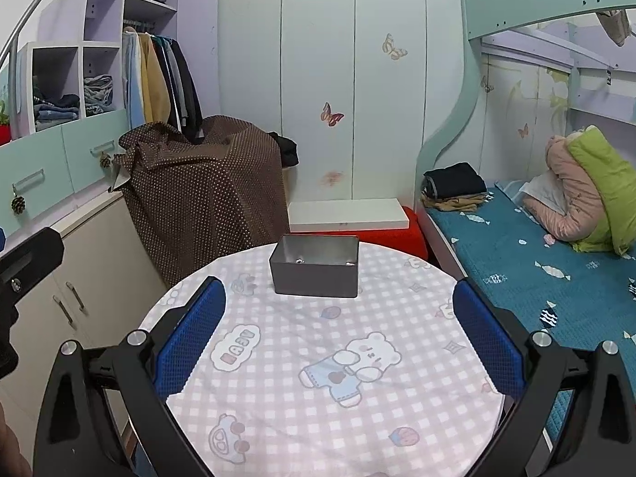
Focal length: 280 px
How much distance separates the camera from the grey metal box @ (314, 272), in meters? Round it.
0.43
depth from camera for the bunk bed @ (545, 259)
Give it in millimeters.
916
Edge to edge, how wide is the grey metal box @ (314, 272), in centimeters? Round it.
14
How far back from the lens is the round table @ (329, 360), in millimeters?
331
